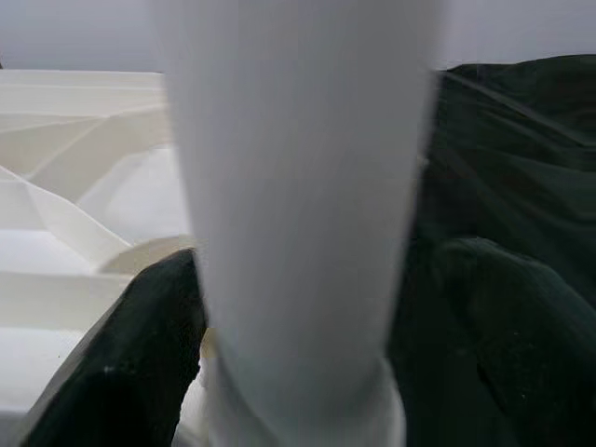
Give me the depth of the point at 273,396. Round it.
7 cm.
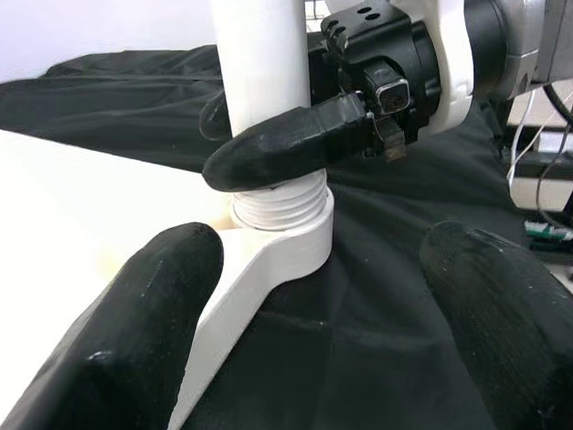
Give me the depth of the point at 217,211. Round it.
21 cm.
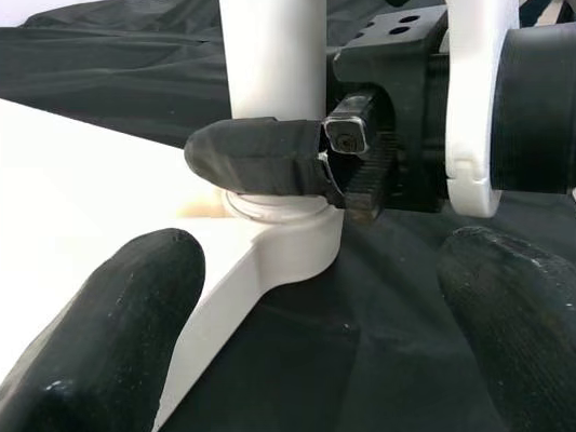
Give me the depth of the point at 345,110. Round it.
12 cm.
